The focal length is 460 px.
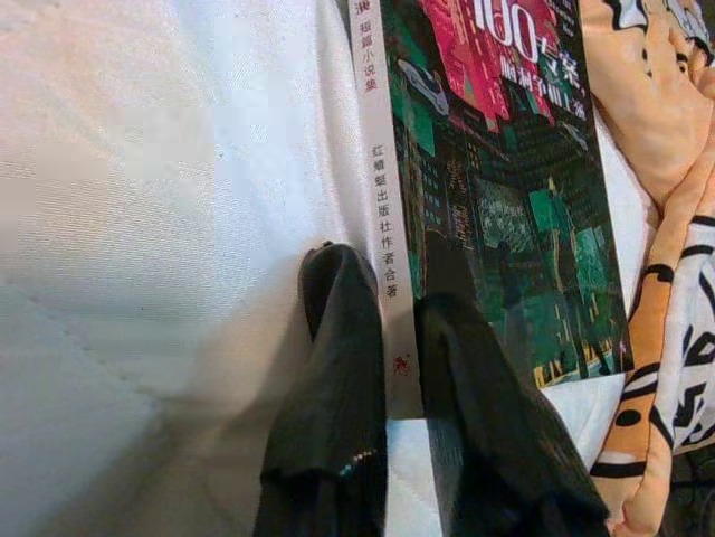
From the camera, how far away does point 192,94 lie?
88 millimetres

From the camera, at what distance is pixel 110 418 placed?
0.071m

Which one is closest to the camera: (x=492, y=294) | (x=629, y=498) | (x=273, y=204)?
(x=273, y=204)

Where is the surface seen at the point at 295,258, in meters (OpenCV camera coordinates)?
(-0.014, -0.002, 0.098)

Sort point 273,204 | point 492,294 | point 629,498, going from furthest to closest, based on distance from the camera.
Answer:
point 629,498
point 492,294
point 273,204

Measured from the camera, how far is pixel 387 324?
10.2 centimetres

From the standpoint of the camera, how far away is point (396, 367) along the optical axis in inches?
3.95

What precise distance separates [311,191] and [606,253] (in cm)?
15.1

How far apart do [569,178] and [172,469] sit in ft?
0.559

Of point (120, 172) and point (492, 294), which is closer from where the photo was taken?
point (120, 172)

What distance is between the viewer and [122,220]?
7.5cm

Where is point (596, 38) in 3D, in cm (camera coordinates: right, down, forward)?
(11.8, -11.6, 22.9)

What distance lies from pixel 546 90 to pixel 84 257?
0.574 feet

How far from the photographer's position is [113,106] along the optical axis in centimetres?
7.7

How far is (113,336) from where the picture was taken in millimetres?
73

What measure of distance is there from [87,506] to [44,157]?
0.053 meters

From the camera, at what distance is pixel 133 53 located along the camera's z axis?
80mm

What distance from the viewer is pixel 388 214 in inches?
4.33

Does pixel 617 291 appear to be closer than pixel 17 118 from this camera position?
No

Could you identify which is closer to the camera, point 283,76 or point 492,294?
point 283,76

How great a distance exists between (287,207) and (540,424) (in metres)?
0.065

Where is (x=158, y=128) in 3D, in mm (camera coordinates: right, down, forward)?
(-36, -25, 81)
